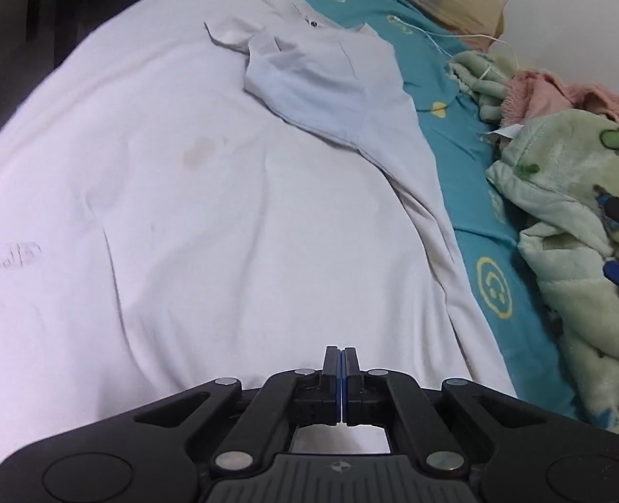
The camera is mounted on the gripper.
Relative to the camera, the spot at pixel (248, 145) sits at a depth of 29.4 centimeters.
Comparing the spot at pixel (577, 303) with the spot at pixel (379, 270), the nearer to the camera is the spot at pixel (379, 270).
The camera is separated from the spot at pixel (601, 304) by 33.3 centimeters.
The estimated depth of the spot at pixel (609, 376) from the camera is 31.4 centimeters.
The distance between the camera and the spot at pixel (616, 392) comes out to 30.5 centimeters.
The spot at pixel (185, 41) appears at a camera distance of 32.5 centimeters.
